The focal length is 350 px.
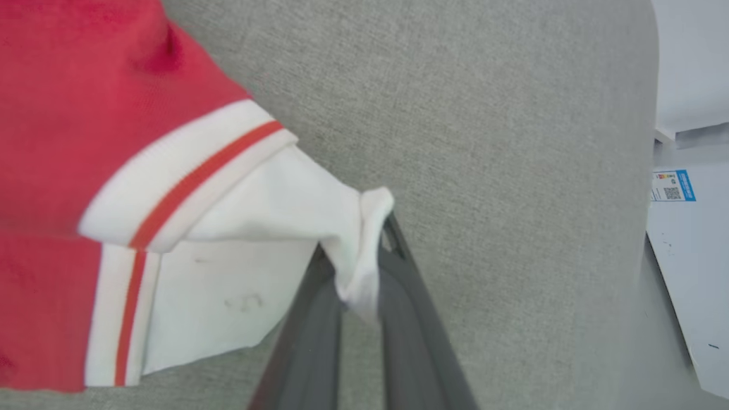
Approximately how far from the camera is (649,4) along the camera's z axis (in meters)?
0.304

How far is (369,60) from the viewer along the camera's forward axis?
0.165 m

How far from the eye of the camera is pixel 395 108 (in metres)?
0.171

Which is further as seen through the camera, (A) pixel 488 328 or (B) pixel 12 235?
(A) pixel 488 328

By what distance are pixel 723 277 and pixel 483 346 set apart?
82.1 centimetres

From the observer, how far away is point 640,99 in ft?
0.890

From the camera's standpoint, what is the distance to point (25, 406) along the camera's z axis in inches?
4.60

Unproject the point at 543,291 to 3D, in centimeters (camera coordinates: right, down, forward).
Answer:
(10.9, 5.2, 21.1)

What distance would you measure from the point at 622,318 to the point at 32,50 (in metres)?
0.348

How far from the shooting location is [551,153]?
21.7 centimetres

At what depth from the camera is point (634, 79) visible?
26.8 cm

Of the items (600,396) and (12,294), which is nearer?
(12,294)

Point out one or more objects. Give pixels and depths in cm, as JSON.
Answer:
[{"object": "blue label", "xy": [672, 186], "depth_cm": 70.5}]

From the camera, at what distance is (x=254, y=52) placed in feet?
0.470

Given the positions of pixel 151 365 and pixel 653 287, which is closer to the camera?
pixel 151 365

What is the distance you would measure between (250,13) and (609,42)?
263mm

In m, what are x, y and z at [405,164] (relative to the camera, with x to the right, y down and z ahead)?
(0.021, -0.021, 0.172)

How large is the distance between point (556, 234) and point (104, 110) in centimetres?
23.5
